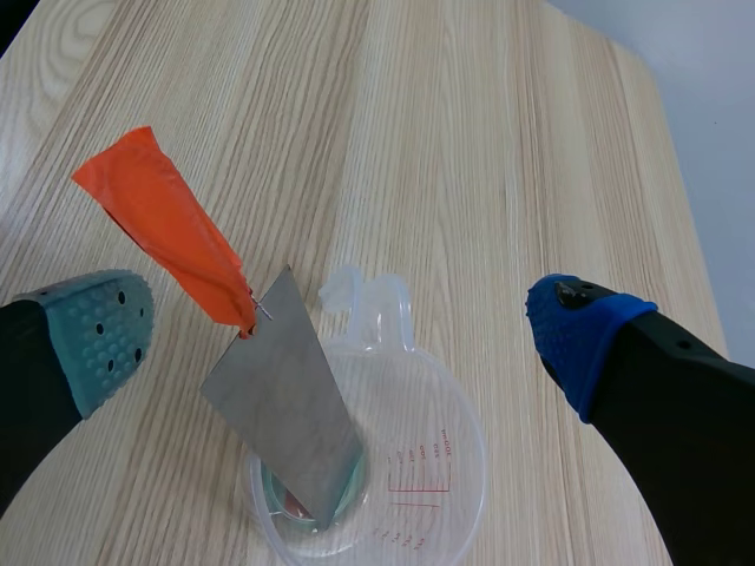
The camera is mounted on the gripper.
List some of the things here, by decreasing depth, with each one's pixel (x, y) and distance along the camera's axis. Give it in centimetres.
clear plastic measuring cup: [417, 495]; 20.5 cm
metal spatula with orange handle: [275, 384]; 14.7 cm

